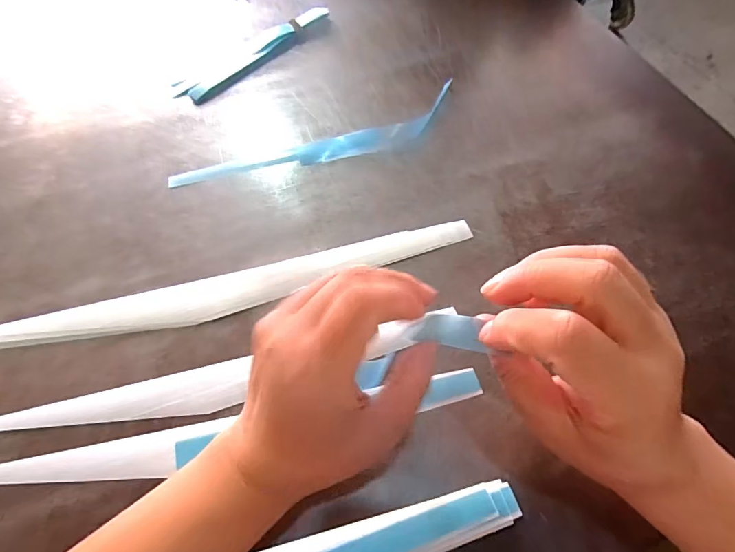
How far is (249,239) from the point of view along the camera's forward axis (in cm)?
38.5

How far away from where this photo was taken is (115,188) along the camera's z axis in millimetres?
418

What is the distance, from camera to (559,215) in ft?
1.294

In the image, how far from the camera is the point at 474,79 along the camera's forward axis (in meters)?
0.493

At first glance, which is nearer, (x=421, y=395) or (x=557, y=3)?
(x=421, y=395)

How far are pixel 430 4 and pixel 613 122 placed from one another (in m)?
0.285

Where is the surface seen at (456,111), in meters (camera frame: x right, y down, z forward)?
(0.094, -0.174, 0.467)

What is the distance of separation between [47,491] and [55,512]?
15mm

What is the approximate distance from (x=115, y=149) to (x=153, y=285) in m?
0.178

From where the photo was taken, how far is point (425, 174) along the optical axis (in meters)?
0.422

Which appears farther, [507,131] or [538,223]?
[507,131]

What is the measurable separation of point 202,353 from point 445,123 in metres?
0.324

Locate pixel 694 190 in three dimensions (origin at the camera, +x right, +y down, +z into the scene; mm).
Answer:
(304, -79, 410)

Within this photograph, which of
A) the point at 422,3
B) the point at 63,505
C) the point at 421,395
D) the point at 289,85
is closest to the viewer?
the point at 421,395

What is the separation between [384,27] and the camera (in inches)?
21.63

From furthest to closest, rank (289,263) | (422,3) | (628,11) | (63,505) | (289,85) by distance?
(628,11)
(422,3)
(289,85)
(289,263)
(63,505)

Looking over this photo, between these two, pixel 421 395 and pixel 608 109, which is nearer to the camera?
pixel 421 395

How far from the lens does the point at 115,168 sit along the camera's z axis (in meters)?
0.431

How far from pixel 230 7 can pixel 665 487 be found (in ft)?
2.236

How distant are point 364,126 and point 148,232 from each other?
0.238m

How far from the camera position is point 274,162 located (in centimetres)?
43.7

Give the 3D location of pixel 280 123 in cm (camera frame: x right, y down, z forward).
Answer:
(-9.2, -16.1, 46.6)

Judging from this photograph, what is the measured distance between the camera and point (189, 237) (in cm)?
38.6
